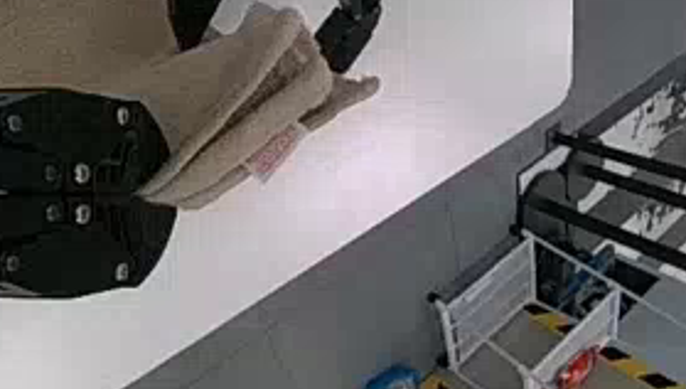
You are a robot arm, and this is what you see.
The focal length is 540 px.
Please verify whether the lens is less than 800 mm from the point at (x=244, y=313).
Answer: no
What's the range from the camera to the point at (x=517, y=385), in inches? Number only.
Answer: 84.2
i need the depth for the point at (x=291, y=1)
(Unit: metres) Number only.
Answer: 0.464
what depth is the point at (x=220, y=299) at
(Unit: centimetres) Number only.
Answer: 52.7
